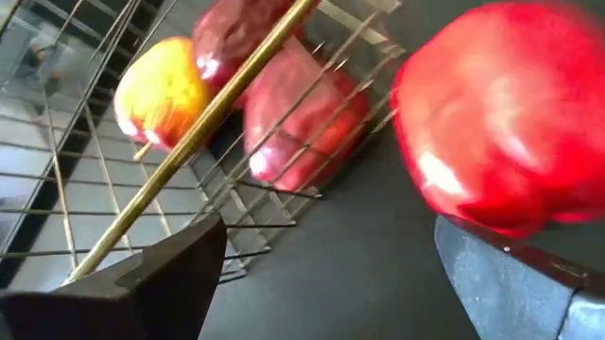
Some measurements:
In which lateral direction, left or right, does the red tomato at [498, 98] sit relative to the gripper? right
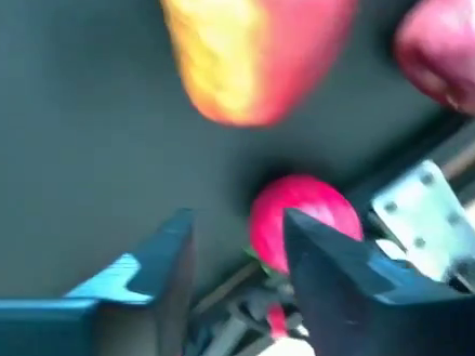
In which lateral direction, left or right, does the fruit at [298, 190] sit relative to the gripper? right
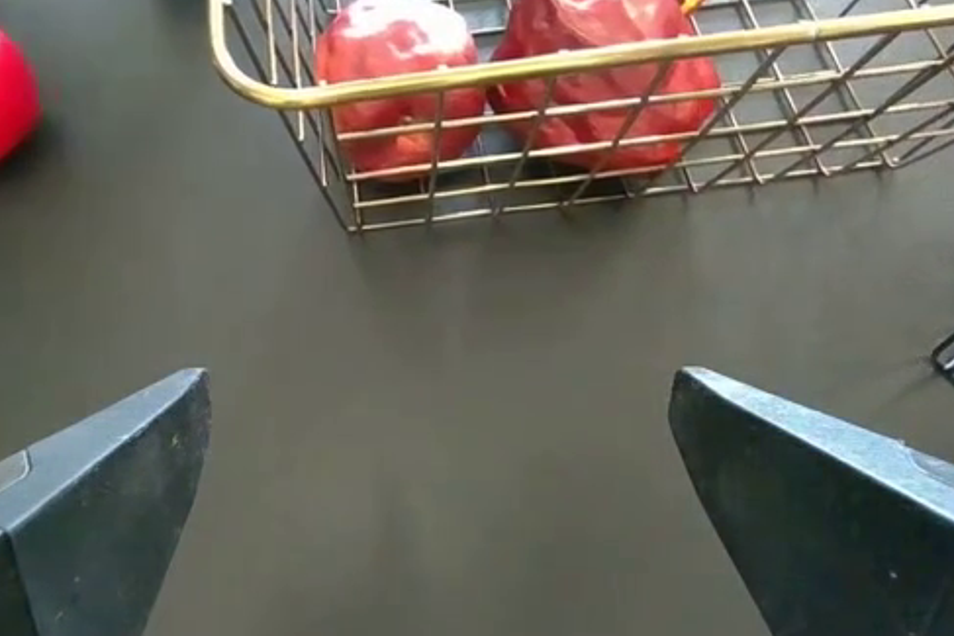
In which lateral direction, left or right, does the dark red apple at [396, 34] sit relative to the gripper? left
